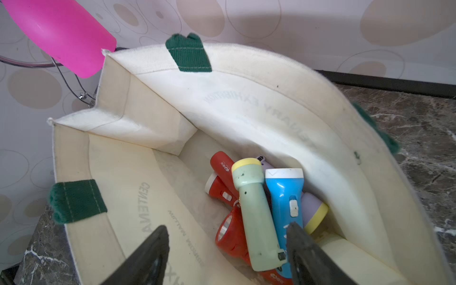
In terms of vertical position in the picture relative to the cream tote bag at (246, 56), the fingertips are further down.
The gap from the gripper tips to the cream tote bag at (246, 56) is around 5 in.
